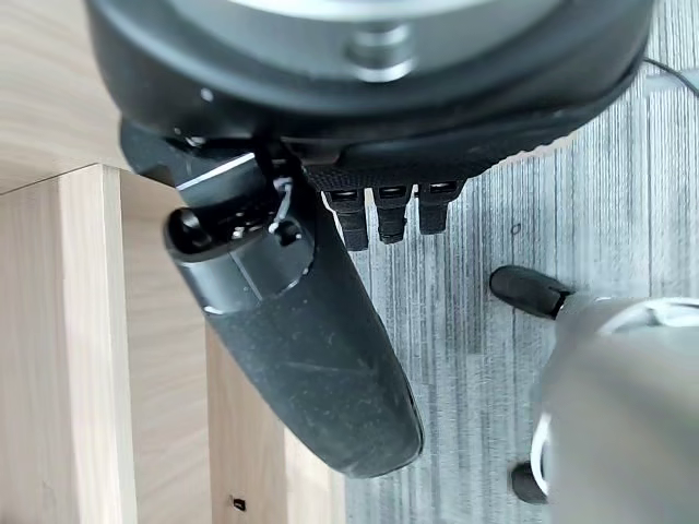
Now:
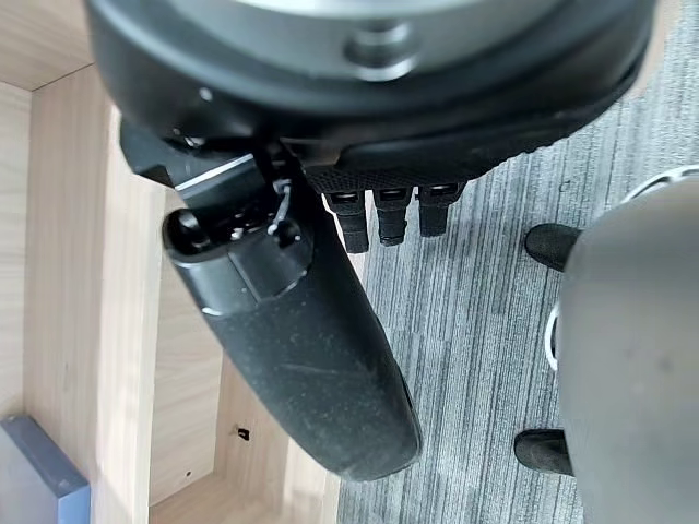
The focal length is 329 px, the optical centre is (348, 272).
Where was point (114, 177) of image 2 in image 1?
[77, 297]
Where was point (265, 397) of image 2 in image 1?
on the gripper
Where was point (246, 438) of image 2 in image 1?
[242, 509]
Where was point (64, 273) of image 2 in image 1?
[36, 388]
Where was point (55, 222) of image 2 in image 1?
[22, 336]
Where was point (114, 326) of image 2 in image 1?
[90, 445]
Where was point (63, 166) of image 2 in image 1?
[26, 282]
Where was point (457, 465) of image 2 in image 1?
[459, 509]
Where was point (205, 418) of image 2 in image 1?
[198, 495]
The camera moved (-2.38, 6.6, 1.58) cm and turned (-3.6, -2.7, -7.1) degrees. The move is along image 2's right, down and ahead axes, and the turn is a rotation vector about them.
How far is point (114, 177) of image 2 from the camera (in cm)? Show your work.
In image 1: (77, 297)
Lens distortion: small
Without the rotation = (77, 297) rotated by (3.6, 2.7, 7.1) degrees = (102, 244)
Parallax in y = 244 − 177 = 67 px
Pixels from centre = 244 − 272 = -28 px
Depth = (focal length × move down − pixels from centre × move ahead) ÷ parallax = (329 × 6.6 − (-28) × 1.58) ÷ 67 = (2171.4 − (-44.24)) ÷ 67 = 2215.64 ÷ 67 = 33.1 cm
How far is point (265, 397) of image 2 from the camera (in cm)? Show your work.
In image 1: it moves with the camera, so can't triangulate
Estimated depth ≈ 7.1 cm
